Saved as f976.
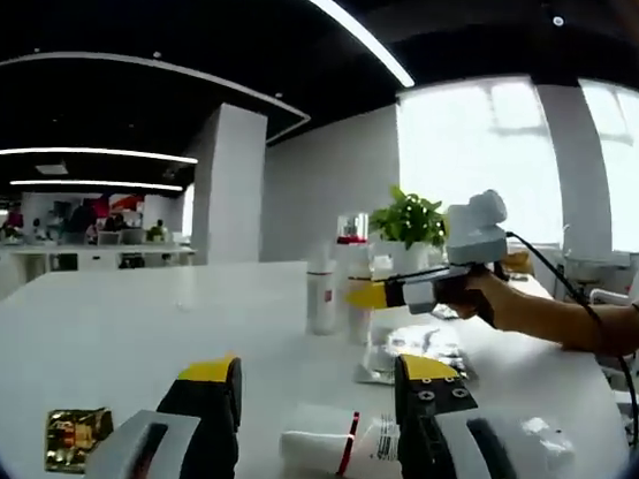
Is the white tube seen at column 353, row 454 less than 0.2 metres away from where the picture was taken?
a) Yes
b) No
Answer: a
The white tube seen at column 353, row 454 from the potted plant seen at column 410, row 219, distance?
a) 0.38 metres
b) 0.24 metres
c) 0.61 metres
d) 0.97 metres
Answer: d
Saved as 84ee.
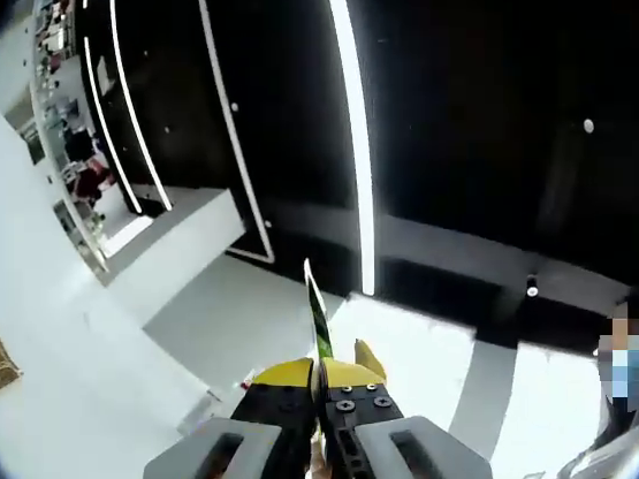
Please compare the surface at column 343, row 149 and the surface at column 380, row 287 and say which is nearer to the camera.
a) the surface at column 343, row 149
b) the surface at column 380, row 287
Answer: a
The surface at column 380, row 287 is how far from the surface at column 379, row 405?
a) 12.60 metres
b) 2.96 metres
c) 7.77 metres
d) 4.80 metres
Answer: b
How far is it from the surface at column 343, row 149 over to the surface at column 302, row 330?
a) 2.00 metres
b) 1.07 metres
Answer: a
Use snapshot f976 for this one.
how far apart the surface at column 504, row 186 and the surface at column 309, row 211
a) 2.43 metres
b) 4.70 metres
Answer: a
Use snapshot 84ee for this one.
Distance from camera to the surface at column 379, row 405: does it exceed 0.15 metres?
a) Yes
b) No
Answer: b
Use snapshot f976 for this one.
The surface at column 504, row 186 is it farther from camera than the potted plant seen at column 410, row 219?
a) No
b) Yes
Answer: b
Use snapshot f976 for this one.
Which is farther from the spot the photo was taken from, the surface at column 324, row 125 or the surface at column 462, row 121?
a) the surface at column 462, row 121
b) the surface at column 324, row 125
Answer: b
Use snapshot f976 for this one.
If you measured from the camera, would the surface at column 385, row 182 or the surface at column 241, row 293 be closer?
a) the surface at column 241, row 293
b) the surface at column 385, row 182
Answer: a
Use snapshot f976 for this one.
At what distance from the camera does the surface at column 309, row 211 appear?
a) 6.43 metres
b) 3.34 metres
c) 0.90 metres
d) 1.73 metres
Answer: b
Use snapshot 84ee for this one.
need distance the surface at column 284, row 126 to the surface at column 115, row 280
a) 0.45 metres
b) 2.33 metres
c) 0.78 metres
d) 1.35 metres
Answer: b
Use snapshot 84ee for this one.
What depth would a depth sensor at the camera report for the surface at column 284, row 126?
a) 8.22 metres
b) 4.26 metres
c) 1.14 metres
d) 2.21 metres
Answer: d
